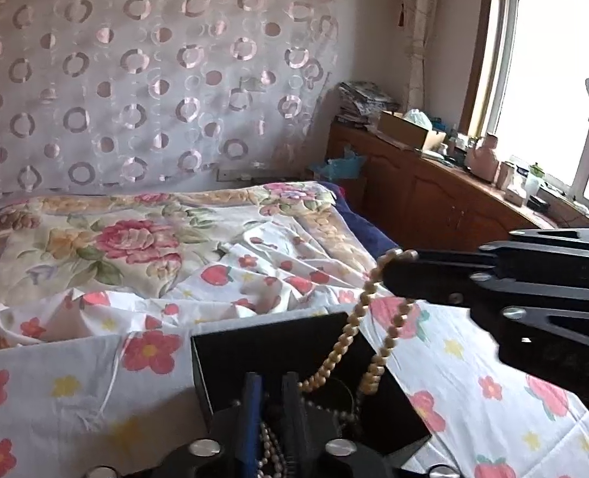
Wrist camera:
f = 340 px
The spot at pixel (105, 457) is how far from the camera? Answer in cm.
~16.7cm.
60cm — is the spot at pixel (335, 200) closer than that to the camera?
No.
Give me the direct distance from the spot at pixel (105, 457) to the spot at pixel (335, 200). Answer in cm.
~128.7cm.
